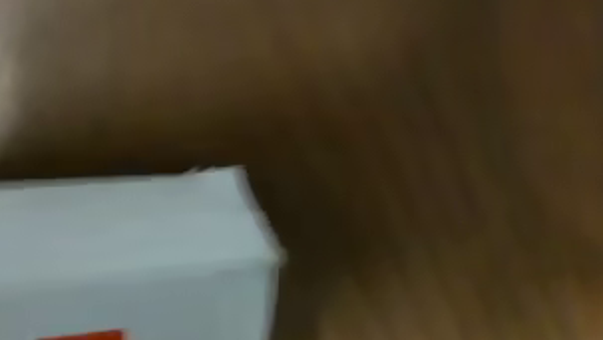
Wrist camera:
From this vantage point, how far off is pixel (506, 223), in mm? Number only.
115
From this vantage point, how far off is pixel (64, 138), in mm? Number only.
90
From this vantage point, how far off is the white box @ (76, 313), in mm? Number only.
72
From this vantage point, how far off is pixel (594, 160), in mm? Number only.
115
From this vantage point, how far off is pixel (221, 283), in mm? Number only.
78
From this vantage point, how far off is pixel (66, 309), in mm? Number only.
72
